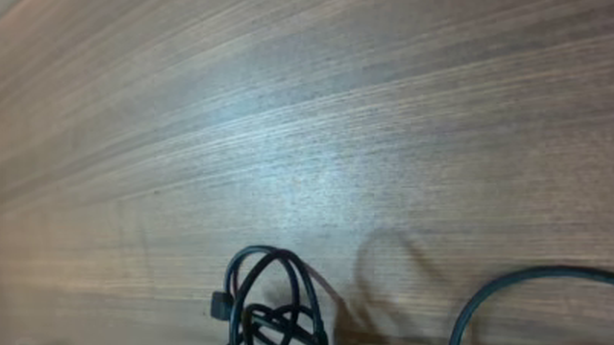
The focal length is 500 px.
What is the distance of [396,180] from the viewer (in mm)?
333

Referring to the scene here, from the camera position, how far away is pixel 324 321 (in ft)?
1.196

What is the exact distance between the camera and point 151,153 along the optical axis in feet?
1.555

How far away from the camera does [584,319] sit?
0.899 feet

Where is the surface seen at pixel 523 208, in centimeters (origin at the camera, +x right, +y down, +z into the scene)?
(11.9, 2.1, 29.1)

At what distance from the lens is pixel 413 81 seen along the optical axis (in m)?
0.326

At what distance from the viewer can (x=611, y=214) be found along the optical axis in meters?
0.269

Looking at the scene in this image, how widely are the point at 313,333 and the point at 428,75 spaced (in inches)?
7.67

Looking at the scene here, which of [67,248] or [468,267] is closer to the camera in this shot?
[468,267]

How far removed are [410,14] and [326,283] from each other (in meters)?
0.190

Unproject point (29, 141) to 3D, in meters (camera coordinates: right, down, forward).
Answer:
(-0.365, -0.043, 0.616)

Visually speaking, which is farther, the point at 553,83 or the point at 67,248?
the point at 67,248

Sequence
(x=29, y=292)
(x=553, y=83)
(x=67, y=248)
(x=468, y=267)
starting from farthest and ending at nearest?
(x=29, y=292), (x=67, y=248), (x=468, y=267), (x=553, y=83)

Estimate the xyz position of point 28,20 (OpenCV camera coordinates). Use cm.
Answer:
(-35.9, -19.7, 61.3)

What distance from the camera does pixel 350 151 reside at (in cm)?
35.2

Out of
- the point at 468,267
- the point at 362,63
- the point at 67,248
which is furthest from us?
the point at 67,248

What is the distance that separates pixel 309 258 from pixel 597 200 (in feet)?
0.604

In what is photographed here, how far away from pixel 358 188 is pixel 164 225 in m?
0.212

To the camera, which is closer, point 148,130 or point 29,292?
point 148,130

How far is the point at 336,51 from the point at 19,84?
49.2cm

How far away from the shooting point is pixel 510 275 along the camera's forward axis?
0.966 feet

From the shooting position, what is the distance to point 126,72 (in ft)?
1.626

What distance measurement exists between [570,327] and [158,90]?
14.87 inches
